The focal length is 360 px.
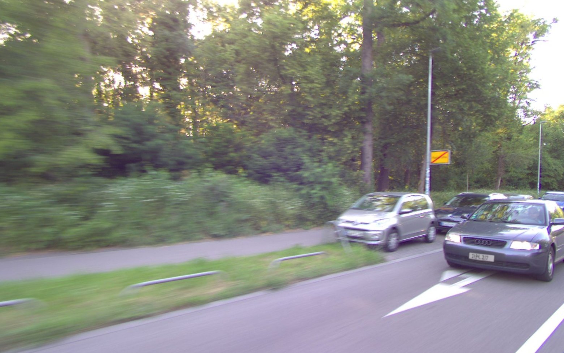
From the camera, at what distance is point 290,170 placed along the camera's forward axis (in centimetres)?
1427

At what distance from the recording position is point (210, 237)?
983cm

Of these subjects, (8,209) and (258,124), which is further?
(258,124)

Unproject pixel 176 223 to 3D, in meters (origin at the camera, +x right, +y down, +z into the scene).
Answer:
(-2.87, 1.22, 9.59)

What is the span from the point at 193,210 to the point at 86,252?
345 cm

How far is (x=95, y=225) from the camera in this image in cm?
775

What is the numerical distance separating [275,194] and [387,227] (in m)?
4.43

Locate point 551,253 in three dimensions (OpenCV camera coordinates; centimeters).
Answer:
(478, 131, 643)

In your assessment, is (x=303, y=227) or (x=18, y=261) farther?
(x=303, y=227)

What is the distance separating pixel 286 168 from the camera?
1443cm

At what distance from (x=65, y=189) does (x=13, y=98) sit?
2098mm

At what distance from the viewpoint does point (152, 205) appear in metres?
9.67

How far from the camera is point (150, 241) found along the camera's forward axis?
28.2 feet

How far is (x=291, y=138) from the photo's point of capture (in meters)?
15.5

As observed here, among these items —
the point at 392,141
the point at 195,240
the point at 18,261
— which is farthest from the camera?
the point at 392,141

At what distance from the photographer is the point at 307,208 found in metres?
13.1

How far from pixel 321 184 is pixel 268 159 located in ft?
10.2

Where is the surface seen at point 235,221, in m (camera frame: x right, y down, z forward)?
(-1.42, 1.31, 10.83)

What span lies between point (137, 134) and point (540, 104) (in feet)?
171

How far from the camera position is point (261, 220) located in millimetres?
11255

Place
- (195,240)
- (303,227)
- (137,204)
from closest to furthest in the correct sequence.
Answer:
(137,204) → (195,240) → (303,227)

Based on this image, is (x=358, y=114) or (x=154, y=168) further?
(x=358, y=114)

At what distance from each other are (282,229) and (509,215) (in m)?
6.21
